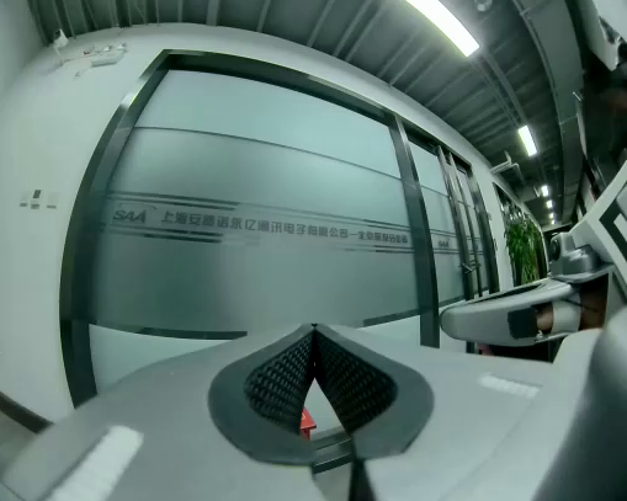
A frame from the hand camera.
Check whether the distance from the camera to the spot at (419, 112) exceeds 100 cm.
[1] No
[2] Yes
2
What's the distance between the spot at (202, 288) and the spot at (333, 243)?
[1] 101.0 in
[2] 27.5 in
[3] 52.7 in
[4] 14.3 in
2
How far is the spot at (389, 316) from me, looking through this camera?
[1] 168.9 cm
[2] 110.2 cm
2
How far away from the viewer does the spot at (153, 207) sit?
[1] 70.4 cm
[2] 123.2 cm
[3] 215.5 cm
1
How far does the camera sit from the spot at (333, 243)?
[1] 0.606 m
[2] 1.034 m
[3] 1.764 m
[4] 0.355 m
2
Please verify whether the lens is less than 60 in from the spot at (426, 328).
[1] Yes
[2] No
1
